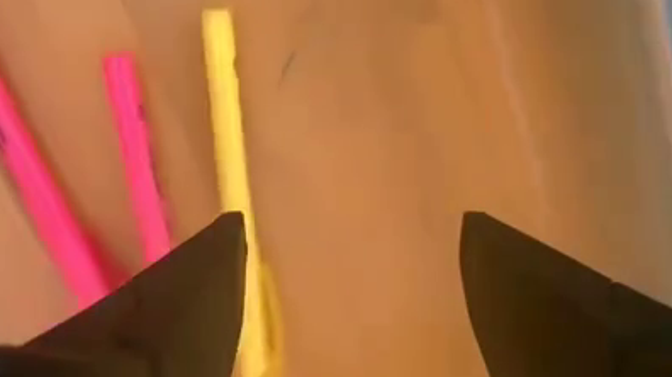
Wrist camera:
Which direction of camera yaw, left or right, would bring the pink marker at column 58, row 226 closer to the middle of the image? left
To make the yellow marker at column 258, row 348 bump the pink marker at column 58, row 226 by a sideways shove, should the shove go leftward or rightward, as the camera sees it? leftward
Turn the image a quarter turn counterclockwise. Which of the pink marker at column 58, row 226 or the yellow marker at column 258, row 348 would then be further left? the pink marker
